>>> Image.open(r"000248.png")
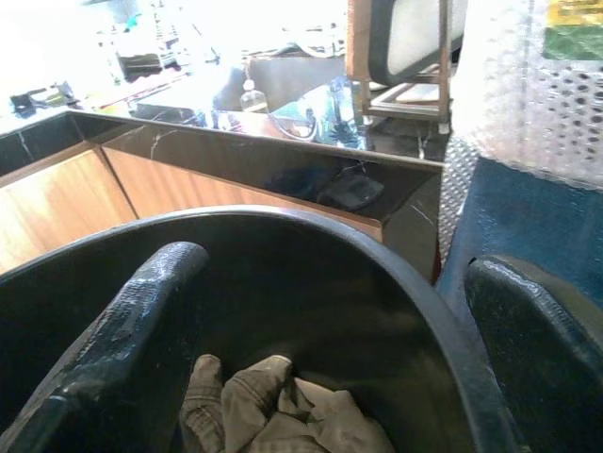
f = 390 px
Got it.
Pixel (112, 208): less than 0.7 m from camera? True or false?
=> false
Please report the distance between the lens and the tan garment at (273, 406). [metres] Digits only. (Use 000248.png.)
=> 0.292
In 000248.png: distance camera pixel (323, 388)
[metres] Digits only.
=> 0.291
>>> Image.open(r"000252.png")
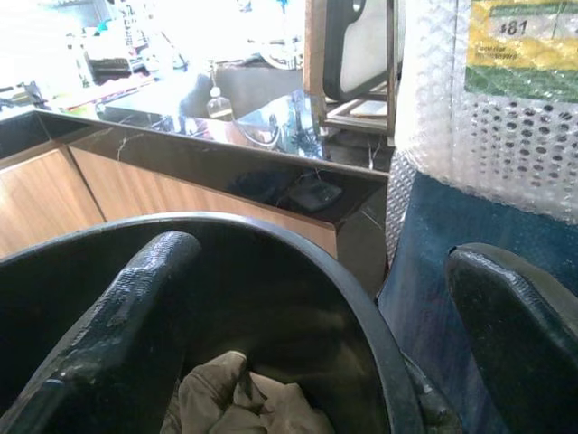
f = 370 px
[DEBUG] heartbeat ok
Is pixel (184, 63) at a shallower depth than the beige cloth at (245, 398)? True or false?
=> false
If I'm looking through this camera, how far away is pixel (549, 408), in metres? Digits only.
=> 0.066
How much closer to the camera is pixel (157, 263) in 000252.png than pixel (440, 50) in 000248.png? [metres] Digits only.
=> 0.335
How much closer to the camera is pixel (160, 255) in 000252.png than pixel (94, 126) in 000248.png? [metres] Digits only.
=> 1.003
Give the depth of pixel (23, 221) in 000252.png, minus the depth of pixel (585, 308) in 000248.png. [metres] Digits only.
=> 1.089
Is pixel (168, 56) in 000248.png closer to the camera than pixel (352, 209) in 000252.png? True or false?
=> false
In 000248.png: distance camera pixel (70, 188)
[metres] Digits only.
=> 1.191
